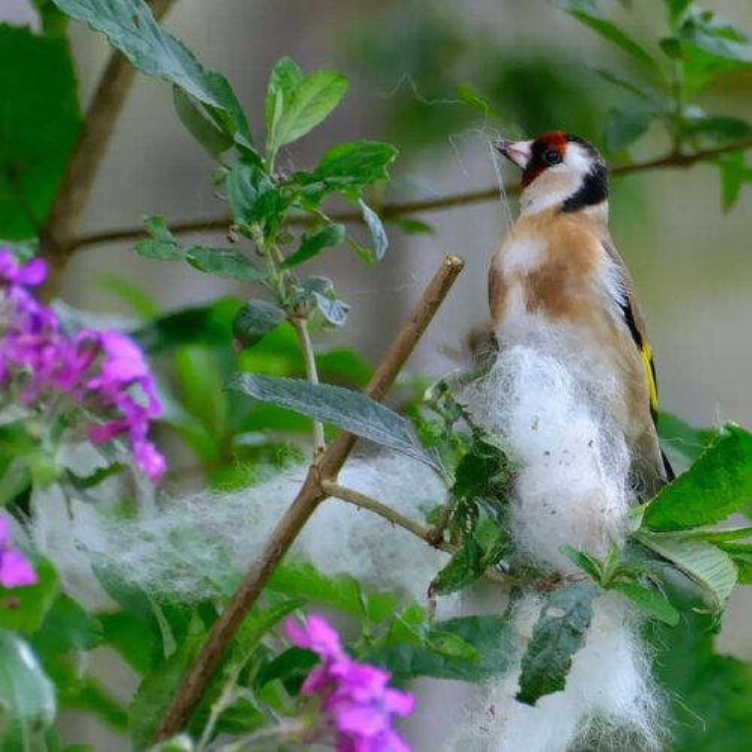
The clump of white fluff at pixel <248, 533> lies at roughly 656 millimetres from the camera.
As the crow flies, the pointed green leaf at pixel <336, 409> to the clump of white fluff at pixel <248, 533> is 106 millimetres.
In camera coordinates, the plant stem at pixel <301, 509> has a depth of 571 millimetres.
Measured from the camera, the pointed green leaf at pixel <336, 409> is 561 millimetres away.
